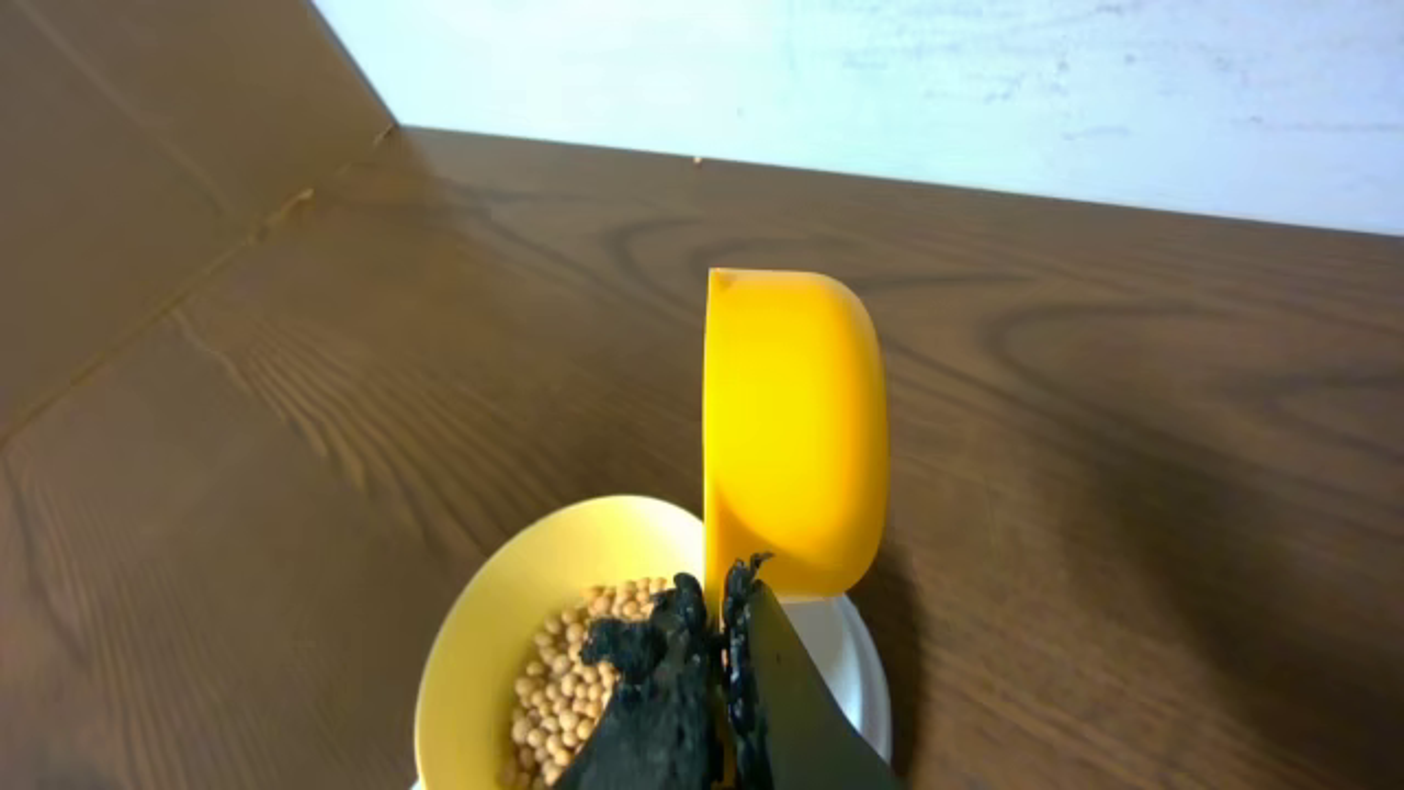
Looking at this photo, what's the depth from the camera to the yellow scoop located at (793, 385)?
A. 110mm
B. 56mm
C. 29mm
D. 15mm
A.
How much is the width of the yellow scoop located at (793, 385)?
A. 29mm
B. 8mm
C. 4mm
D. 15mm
A.
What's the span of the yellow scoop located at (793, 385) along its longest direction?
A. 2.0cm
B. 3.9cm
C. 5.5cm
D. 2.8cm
C.
